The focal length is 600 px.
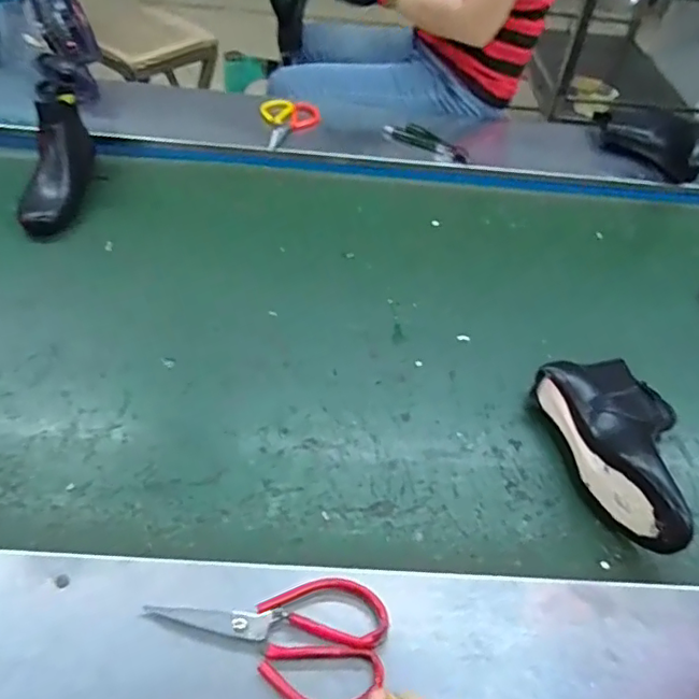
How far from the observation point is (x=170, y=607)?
0.515m

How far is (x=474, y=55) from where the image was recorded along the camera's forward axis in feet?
3.968

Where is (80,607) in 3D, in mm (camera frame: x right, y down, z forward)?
(-229, 219, 513)

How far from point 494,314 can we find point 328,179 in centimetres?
38.5

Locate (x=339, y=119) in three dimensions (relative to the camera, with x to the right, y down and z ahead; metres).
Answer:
(-0.021, -0.473, 1.239)

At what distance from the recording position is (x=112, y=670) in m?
0.485

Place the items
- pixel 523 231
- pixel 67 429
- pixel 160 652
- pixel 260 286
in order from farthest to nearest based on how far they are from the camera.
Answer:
pixel 523 231, pixel 260 286, pixel 67 429, pixel 160 652

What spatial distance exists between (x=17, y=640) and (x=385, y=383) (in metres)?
0.458

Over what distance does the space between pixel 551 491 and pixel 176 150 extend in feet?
2.826

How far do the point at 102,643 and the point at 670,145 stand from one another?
115.1cm

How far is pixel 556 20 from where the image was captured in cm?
175.5

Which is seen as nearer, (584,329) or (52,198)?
(584,329)

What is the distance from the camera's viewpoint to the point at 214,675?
1.589ft

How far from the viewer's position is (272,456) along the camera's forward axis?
66.6 centimetres

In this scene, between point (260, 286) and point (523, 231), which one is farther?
point (523, 231)

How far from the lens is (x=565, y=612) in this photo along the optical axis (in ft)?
1.752

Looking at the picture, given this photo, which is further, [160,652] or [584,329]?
[584,329]

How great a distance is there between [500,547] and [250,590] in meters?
0.256

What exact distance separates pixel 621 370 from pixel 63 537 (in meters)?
0.671

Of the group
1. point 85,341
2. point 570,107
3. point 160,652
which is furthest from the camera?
point 570,107

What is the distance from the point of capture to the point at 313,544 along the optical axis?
590mm

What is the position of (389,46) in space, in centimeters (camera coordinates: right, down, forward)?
(9.5, -71.1, 141.5)

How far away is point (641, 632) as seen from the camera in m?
0.531
